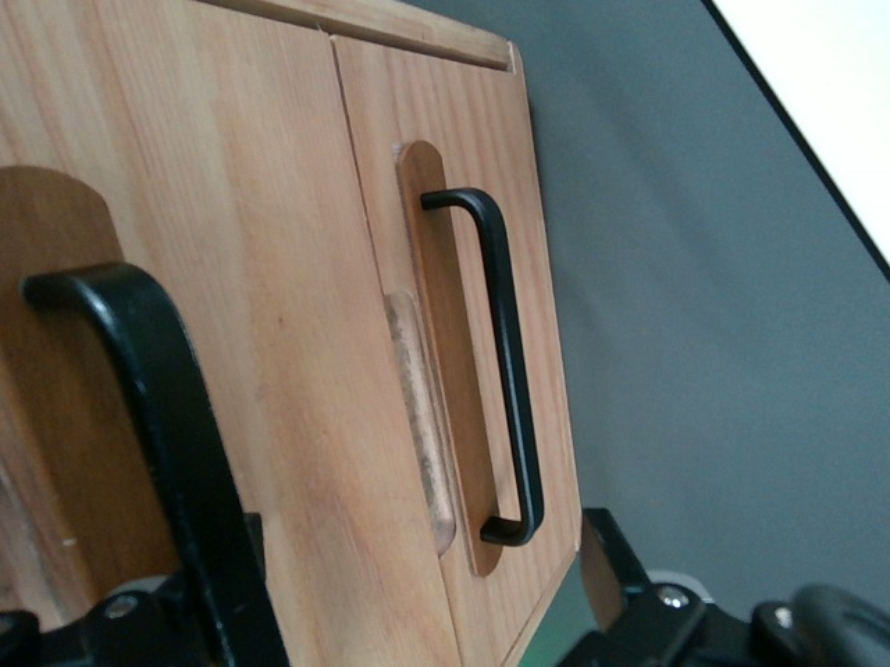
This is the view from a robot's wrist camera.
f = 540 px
Q: How far do I need to slide sideways to line up with the thick black bar located at <153, 403>, in cm? Format: JSON Positive means right.
A: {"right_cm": -4.5}
Q: What is the distance between the camera and the thick black bar located at <153, 403>, in cm? Format: JSON
A: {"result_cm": 9.9}
Q: What is the up/down distance the TCP must travel in the tool frame to align with the thick black bar located at <153, 403>, in cm? Format: JSON Count up as positive.
A: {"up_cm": 4.7}
